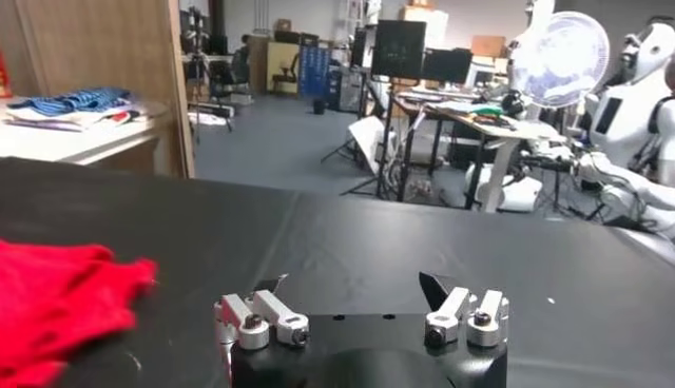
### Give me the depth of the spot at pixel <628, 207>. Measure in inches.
59.0 in

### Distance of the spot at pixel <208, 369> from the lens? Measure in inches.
11.4 in

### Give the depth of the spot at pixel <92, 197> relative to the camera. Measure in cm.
55.3 cm

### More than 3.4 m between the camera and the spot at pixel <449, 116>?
no

